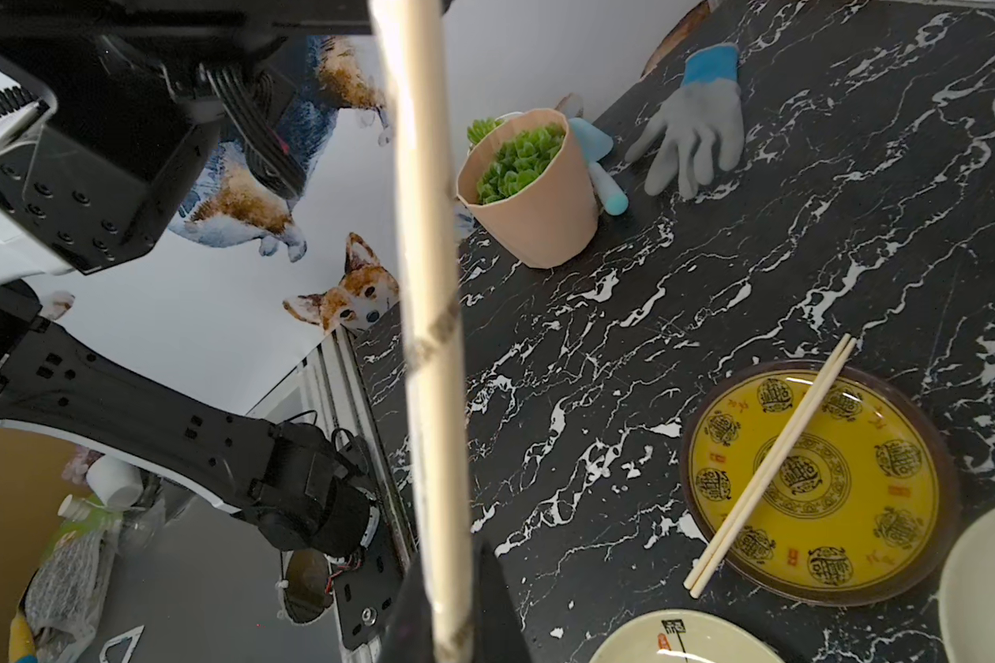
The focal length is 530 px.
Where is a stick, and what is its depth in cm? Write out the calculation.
Location: (833, 365)
Edges: (690, 591), (851, 337)
Apparent size = √((851 − 690)² + (591 − 337)²) = 301 px
Actual size ≈ 19.6 cm
Depth = focal length × actual size ÷ apparent size = 530 × 19.6 ÷ 301 = 34.5 cm
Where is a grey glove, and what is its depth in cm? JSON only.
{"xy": [696, 116], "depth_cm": 58.8}
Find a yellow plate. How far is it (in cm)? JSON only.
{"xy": [849, 530], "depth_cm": 32.3}
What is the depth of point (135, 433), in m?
0.390
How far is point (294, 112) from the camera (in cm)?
64.0
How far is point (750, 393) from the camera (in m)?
0.399
